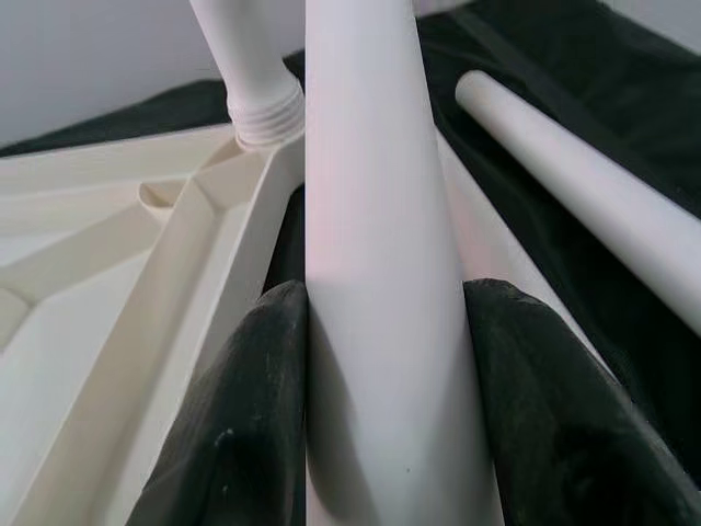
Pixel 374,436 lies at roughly 7 cm from the camera.
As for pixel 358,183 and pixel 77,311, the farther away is pixel 77,311.
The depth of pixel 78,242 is 25 cm.
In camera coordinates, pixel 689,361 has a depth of 14 cm.
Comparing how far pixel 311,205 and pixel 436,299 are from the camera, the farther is pixel 311,205.
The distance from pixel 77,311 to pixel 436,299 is 21 cm.
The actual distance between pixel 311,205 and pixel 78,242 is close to 20 cm.
